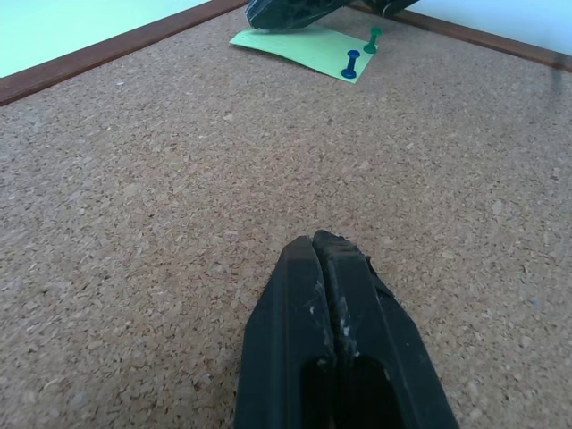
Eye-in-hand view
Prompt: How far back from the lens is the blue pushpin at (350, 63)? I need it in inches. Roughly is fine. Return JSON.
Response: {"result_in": 7}

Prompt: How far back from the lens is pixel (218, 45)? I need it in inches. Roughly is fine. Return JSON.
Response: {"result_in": 8}

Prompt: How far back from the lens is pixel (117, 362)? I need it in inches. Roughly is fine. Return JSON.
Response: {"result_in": 3}

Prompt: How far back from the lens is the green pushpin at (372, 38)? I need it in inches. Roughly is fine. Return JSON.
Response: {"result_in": 8}

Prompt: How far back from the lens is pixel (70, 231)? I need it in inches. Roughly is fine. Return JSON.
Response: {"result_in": 4}

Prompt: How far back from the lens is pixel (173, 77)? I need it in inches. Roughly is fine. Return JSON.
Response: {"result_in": 7}

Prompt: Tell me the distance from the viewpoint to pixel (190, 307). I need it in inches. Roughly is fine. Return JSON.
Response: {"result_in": 4}

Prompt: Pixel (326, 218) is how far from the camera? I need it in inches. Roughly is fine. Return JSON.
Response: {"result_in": 5}

